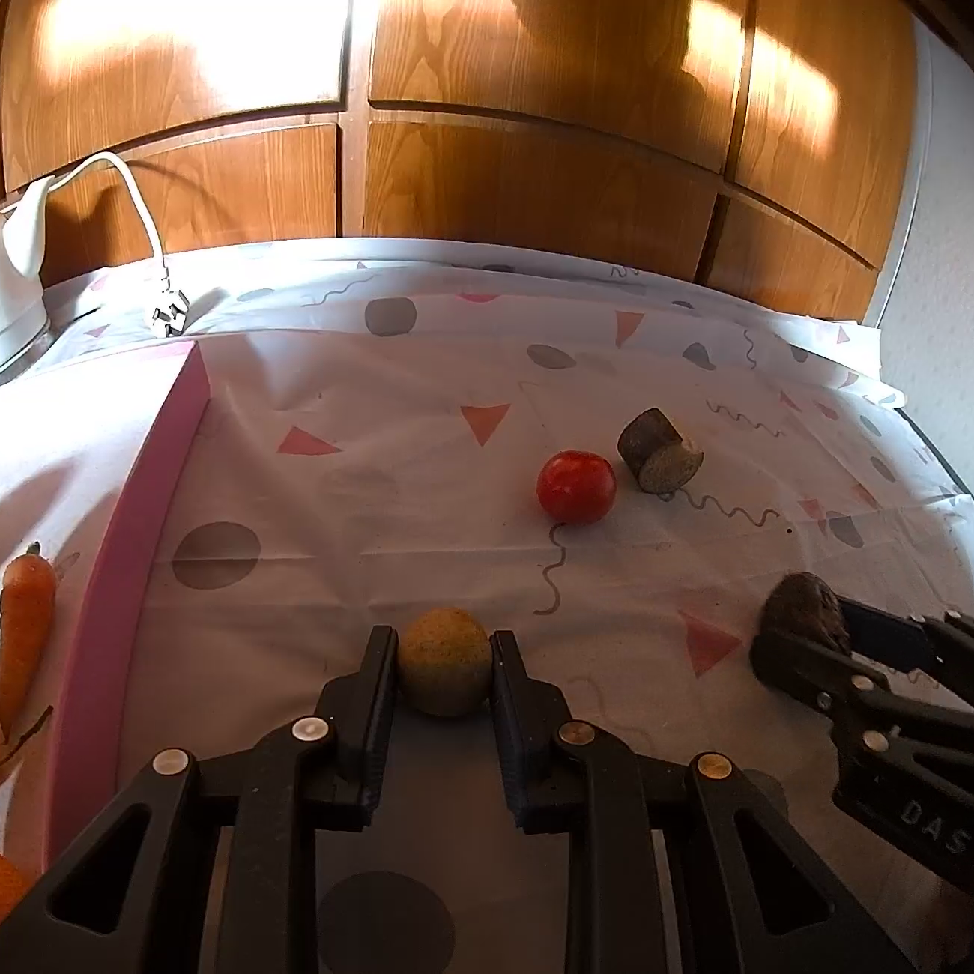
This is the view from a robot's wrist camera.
Operator: How broad is the yellowish round fruit at (445, 661)?
Robot: 2.2 cm.
Operator: which of the brown cut chunk at (658, 450) and the pink-rimmed tray at (129, 570) does the camera see from farther away
A) the brown cut chunk B) the pink-rimmed tray
Robot: A
Operator: Camera distance of the patterned tablecloth at (368, 488)?
A) 38.0 cm B) 16.6 cm C) 25.1 cm
Robot: B
Operator: Is the red tomato at (576, 485) or the yellowish round fruit at (445, 661) the nearer one?
A) the yellowish round fruit B) the red tomato
Robot: A
